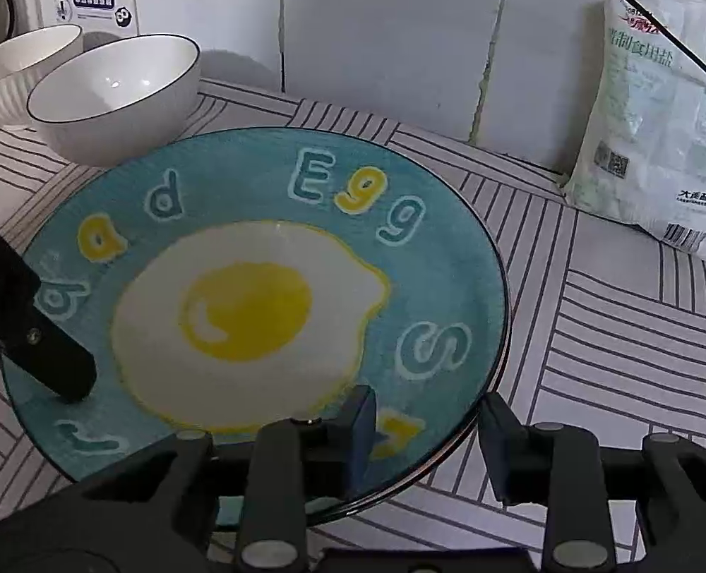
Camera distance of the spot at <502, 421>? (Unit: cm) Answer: 10.2 centimeters
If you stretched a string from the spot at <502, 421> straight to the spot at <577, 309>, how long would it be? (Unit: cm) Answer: 14.2 centimeters
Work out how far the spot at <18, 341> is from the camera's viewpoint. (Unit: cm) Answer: 14.1 centimeters
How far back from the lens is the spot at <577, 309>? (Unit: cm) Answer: 22.3 centimeters
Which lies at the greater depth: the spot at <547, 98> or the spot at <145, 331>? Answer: the spot at <547, 98>
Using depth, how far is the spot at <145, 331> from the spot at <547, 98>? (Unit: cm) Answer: 24.4 centimeters
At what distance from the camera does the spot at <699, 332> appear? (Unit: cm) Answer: 21.2 centimeters
